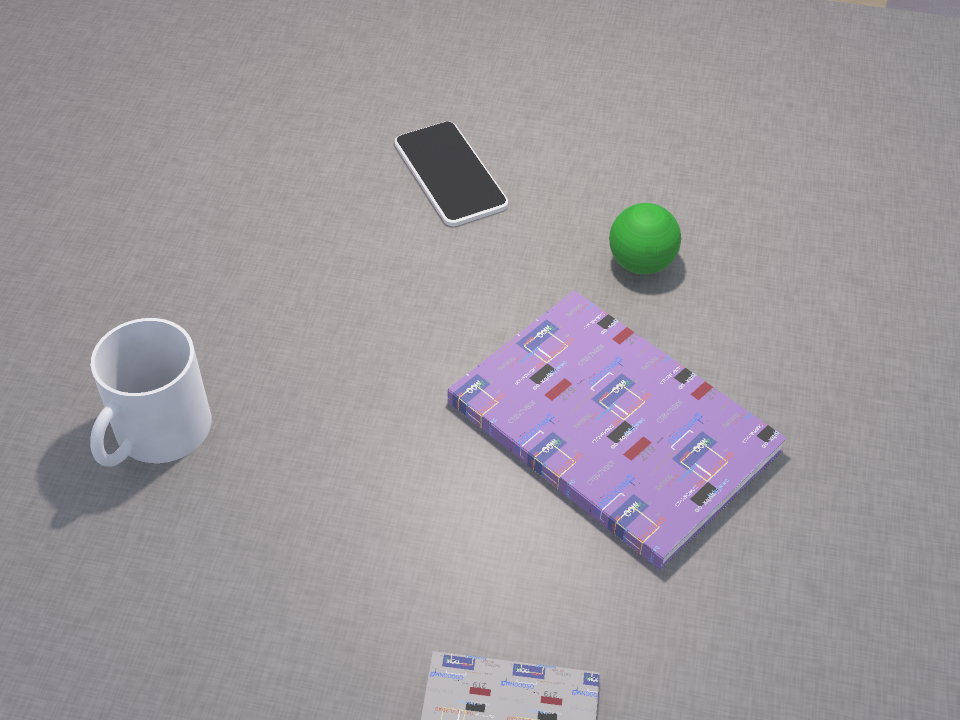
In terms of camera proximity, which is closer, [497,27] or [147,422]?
[147,422]

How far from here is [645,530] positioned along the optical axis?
1.017 meters

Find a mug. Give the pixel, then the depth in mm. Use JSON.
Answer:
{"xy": [155, 413], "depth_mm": 1027}

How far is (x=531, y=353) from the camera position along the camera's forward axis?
44.59 inches

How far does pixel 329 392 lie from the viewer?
1.126 m

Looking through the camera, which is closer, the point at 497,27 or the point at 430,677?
the point at 430,677

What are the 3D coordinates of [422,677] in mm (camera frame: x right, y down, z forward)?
(-43, 235, 955)

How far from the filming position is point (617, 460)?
106.0 centimetres

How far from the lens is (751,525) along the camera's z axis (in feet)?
3.416

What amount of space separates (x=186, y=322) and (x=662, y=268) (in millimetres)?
440

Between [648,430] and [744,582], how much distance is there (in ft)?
0.494

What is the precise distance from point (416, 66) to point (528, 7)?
6.57 inches

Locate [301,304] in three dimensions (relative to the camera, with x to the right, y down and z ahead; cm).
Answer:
(-16.5, -5.1, 119.2)

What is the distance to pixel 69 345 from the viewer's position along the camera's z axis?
1159 millimetres

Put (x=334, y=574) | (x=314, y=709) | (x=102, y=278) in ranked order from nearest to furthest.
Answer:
1. (x=314, y=709)
2. (x=334, y=574)
3. (x=102, y=278)

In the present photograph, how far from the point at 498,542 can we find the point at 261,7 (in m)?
0.764

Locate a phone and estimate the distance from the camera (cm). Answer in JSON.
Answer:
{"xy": [451, 173], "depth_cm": 129.5}

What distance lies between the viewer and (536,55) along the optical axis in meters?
1.431

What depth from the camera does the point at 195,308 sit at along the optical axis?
1.188 metres
